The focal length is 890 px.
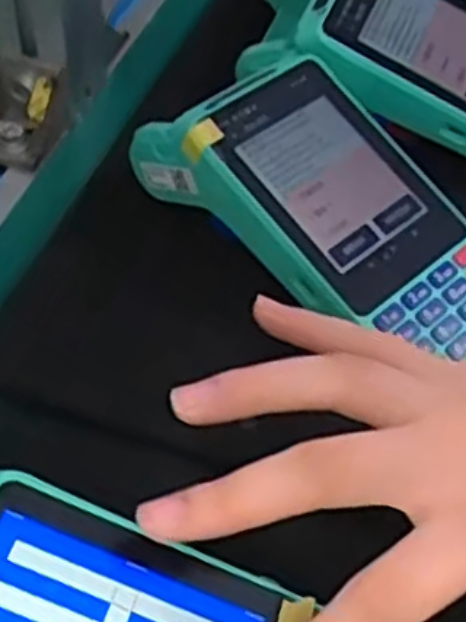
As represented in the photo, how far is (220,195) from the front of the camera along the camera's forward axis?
0.356 m

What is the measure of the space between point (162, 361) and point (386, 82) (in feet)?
0.537

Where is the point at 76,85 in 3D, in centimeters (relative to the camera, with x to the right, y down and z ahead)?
(-8.0, -11.5, 44.8)

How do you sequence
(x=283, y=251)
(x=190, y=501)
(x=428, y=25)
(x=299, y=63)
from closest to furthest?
1. (x=190, y=501)
2. (x=283, y=251)
3. (x=299, y=63)
4. (x=428, y=25)

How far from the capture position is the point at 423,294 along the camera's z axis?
34.5 centimetres

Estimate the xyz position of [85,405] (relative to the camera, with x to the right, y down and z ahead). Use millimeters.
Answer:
(-57, 36, 346)

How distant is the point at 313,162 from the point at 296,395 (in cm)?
14.3

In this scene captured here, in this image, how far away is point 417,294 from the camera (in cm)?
34.5

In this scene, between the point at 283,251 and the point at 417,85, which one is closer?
the point at 283,251

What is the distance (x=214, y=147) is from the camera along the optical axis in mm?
350

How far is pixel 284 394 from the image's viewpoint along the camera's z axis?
0.801 ft

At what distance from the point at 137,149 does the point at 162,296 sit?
0.068 meters

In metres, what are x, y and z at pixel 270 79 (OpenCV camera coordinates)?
(0.016, -0.099, 0.375)

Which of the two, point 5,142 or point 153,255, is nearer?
point 153,255

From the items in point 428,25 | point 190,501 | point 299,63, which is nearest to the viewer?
point 190,501

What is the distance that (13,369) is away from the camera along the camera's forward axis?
1.161 feet

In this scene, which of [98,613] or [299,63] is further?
[299,63]

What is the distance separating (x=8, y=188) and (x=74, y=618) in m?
0.243

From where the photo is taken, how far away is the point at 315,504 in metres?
0.235

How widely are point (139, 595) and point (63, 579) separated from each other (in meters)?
0.021

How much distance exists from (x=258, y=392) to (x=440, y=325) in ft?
0.401

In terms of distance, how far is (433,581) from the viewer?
0.234 metres

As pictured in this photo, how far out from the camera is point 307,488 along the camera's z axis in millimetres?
236
